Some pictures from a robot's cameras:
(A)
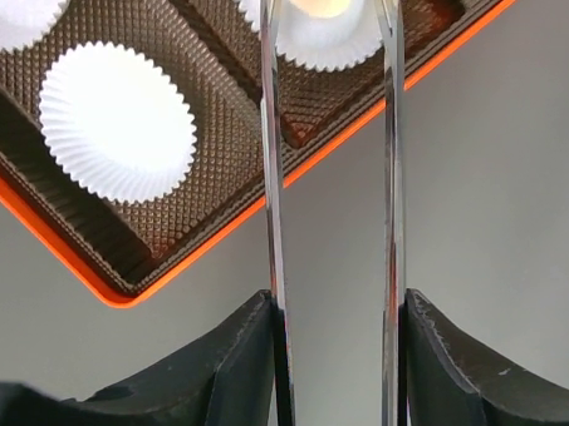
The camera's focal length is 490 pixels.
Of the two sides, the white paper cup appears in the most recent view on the left.
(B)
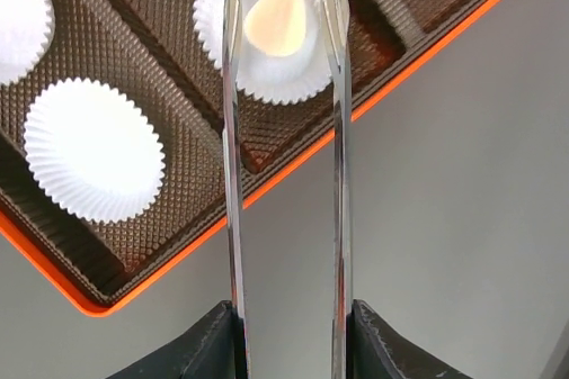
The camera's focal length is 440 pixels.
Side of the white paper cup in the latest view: left.
